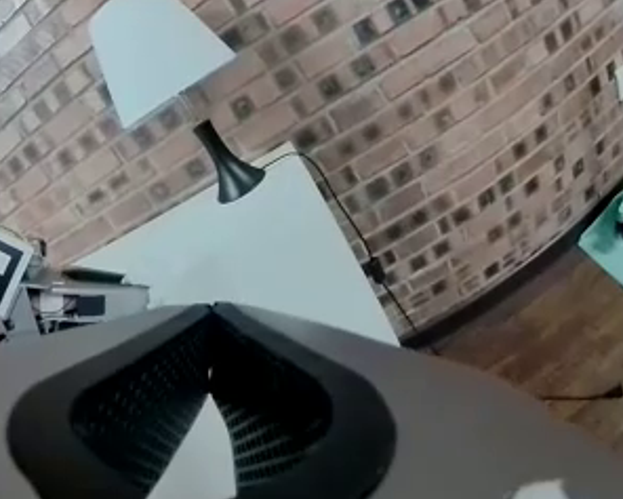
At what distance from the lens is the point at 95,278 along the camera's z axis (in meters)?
0.296

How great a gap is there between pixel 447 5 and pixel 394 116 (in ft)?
0.842

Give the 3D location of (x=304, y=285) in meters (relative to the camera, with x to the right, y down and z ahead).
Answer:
(-0.006, 0.031, 0.284)

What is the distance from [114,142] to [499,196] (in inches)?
36.11

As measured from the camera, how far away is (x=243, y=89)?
21.36 inches

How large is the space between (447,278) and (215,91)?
0.750m

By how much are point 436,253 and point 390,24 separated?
54.9 cm

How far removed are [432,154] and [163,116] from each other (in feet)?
1.911

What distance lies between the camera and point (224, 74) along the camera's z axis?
520 mm

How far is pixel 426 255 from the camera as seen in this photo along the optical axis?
2.739 ft

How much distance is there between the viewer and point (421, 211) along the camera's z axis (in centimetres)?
76.3

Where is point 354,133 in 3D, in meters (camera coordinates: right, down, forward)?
(0.096, -0.228, 0.633)

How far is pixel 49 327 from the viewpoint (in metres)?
0.229

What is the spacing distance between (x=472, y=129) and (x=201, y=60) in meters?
0.603

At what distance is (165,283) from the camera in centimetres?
39.3

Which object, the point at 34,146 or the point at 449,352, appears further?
the point at 449,352

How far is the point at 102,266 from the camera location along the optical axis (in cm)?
55.8

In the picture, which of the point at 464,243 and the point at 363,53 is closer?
the point at 363,53

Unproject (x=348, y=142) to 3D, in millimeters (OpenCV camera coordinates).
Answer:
(82, -213, 641)

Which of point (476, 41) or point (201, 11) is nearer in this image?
point (201, 11)

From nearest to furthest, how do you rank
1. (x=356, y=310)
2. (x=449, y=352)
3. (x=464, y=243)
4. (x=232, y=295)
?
(x=356, y=310) → (x=232, y=295) → (x=464, y=243) → (x=449, y=352)

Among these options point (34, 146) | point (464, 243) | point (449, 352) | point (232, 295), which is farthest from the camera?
point (449, 352)

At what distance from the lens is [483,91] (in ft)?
2.088
